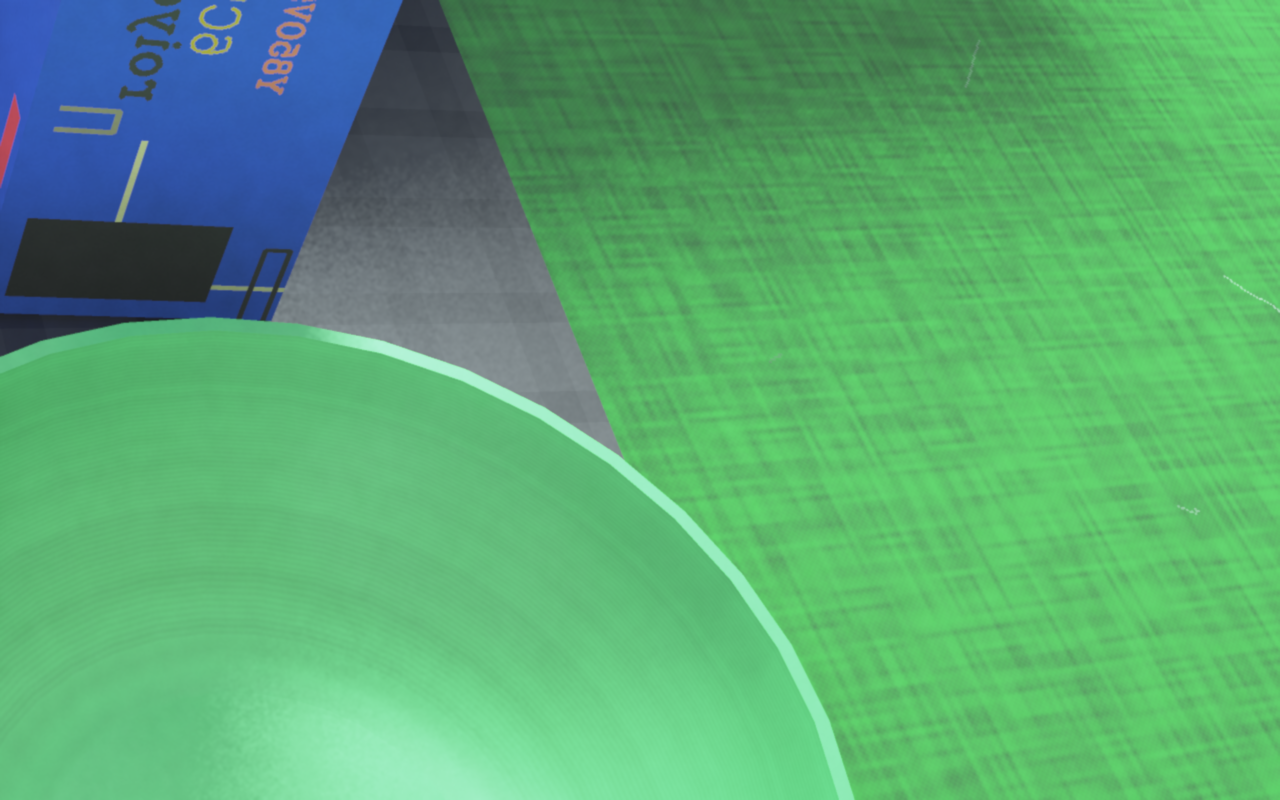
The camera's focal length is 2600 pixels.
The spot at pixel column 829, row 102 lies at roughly 65 centimetres from the camera.
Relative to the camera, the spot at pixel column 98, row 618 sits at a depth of 45 centimetres.
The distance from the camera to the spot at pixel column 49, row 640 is 45 centimetres.
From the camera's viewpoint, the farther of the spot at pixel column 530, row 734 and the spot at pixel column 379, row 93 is the spot at pixel column 379, row 93.
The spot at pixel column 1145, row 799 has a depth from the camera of 53 centimetres.
